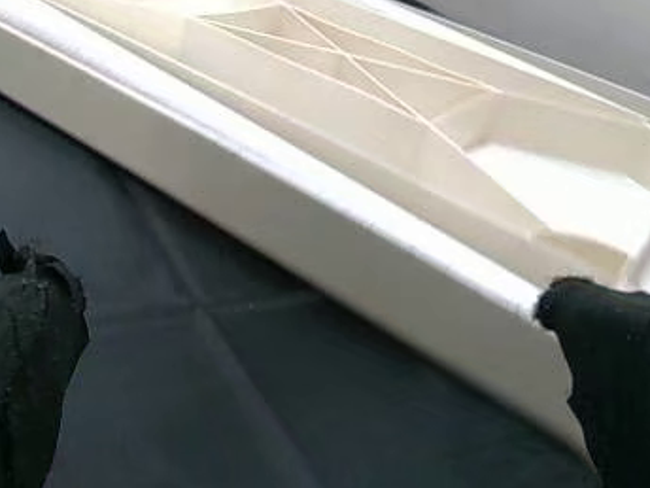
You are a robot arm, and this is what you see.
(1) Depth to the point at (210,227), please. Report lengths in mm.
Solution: 306 millimetres.
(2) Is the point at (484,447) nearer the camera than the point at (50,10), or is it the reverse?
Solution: The point at (484,447).
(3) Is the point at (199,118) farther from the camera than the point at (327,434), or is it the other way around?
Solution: The point at (199,118).
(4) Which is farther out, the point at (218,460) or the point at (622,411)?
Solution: The point at (218,460).
